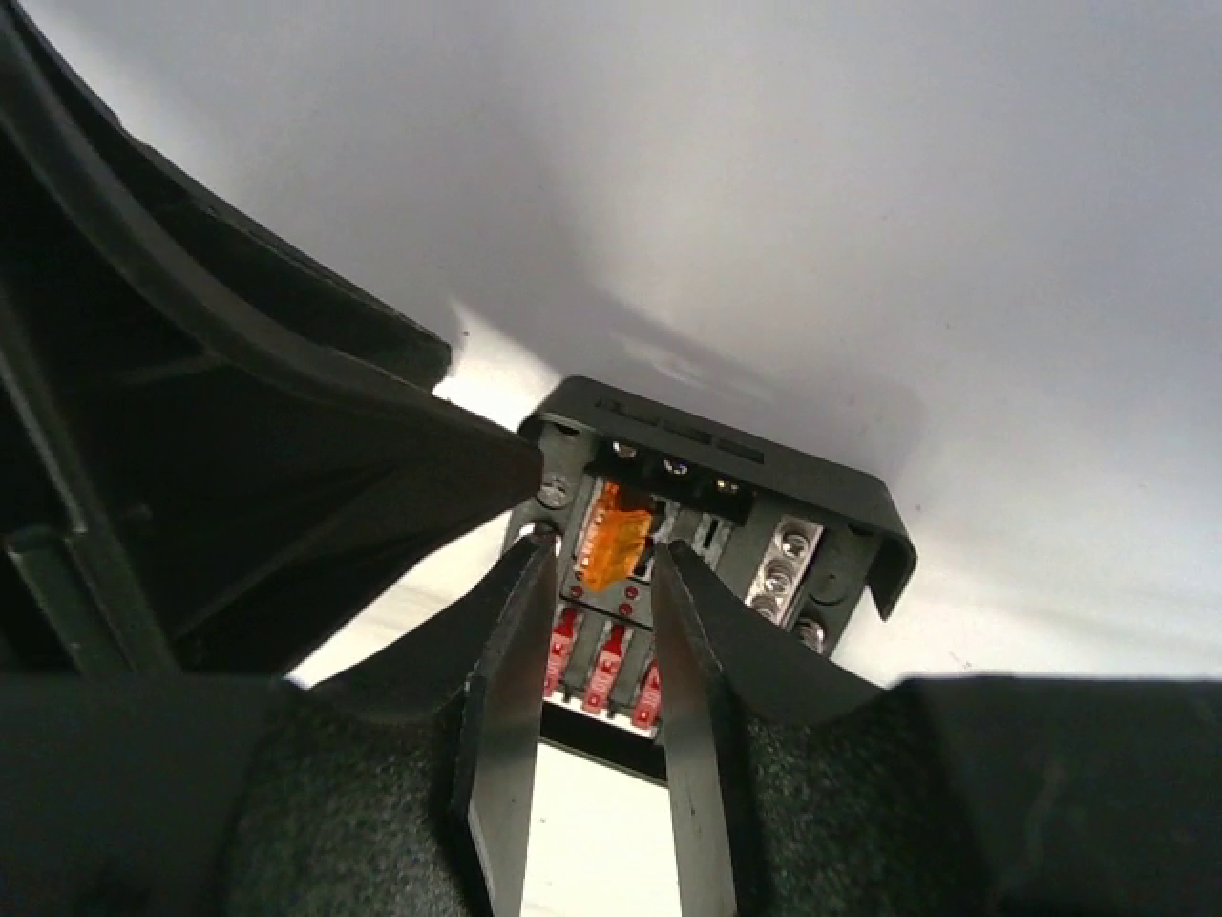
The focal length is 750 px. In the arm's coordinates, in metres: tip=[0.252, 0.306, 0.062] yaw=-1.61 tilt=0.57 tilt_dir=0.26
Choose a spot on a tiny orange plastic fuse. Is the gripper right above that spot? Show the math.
Tiny orange plastic fuse: pixel (617, 533)
Spot straight below the gripper: (607, 517)
Offset right in the image: about 0.003 m
Offset up in the image: about -0.004 m
Image right, in the arm's axes = (cos(yaw), sin(yaw)) = (cos(-1.61), sin(-1.61)) = (-0.039, -0.999)
Image up, in the arm's axes = (-sin(yaw), cos(yaw)) = (0.999, -0.039)
Move = offset right * image right + offset up * image up = 0.003 * (-0.039, -0.999) + (-0.004) * (0.999, -0.039) = (-0.004, -0.003) m
Target = tip + move = (0.252, 0.306) + (-0.004, -0.003) = (0.248, 0.303) m
Distance to move = sqrt((-0.004)^2 + (-0.003)^2) = 0.005 m
Lined up (within 0.02 m)? 0.005 < 0.02, so yes
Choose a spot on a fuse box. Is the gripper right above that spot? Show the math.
Fuse box: pixel (804, 533)
Spot straight below the gripper: (607, 517)
Offset right in the image: about 0.043 m
Offset up in the image: about -0.003 m
Image right, in the arm's axes = (cos(yaw), sin(yaw)) = (cos(-1.61), sin(-1.61)) = (-0.039, -0.999)
Image up, in the arm's axes = (-sin(yaw), cos(yaw)) = (0.999, -0.039)
Move = offset right * image right + offset up * image up = 0.043 * (-0.039, -0.999) + (-0.003) * (0.999, -0.039) = (-0.005, -0.043) m
Target = tip + move = (0.252, 0.306) + (-0.005, -0.043) = (0.247, 0.263) m
Distance to move = sqrt((-0.005)^2 + (-0.043)^2) = 0.043 m
Lined up (within 0.02 m)? 0.043 >= 0.02, so no
